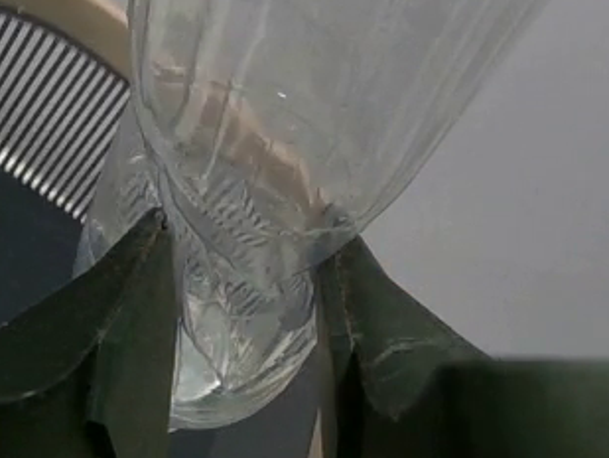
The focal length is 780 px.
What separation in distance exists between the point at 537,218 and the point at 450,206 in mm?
73

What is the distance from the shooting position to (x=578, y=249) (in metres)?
0.67

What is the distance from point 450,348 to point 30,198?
369 mm

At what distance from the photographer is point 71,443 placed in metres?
0.07

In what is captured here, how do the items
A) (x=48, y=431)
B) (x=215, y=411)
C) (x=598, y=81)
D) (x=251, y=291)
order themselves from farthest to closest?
(x=598, y=81)
(x=215, y=411)
(x=251, y=291)
(x=48, y=431)

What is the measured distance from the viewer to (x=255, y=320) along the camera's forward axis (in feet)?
0.56

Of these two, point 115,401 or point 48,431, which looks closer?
point 48,431

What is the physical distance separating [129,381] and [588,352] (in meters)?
0.67

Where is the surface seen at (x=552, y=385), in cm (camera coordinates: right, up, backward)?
(1.1, -0.7, -3.5)

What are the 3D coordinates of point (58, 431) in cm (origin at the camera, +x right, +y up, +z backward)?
(-2.2, -1.7, -6.9)

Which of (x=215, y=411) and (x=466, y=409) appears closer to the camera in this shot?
(x=466, y=409)

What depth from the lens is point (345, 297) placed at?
10.1cm

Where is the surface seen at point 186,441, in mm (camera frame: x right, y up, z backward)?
(-56, -98, -373)

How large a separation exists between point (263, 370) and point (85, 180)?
257 millimetres

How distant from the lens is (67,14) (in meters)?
0.36

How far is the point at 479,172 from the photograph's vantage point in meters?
0.65

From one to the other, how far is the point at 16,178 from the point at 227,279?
286 millimetres

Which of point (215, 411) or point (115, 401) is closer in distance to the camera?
point (115, 401)

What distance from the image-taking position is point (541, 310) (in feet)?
2.31

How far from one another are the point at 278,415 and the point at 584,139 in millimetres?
401

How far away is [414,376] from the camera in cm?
7.5

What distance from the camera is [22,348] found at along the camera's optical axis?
0.272 ft

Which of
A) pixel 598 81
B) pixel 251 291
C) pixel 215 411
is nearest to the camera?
pixel 251 291
